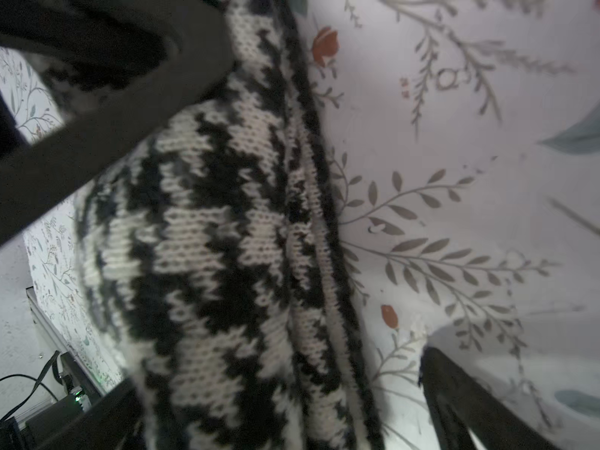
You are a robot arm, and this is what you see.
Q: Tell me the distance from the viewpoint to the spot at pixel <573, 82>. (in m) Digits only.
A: 0.065
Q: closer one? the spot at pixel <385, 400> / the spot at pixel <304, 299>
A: spot at pixel <304, 299>
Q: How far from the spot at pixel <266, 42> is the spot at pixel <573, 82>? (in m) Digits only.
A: 0.086
